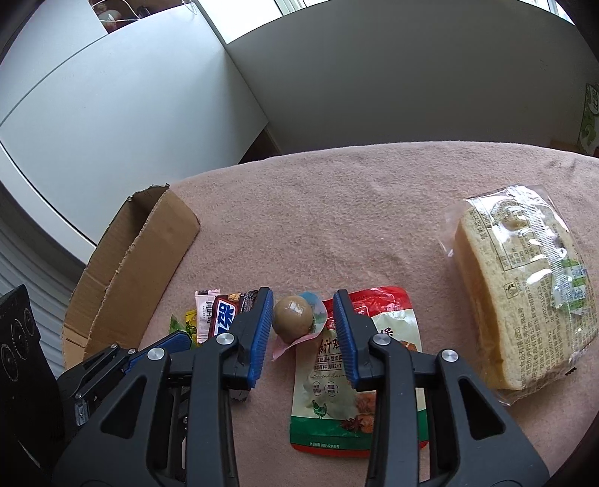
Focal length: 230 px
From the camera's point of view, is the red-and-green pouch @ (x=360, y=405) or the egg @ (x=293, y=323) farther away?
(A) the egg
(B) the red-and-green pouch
(A)

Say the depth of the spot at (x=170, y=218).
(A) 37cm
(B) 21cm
(B)

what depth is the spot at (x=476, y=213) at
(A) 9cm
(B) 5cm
(A)

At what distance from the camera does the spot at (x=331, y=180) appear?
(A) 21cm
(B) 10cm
(A)

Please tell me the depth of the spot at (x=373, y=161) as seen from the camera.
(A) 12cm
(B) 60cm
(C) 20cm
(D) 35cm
(C)

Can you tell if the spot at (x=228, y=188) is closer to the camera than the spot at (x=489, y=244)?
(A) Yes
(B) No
(B)

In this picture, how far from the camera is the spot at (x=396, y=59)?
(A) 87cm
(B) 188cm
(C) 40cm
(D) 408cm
(C)

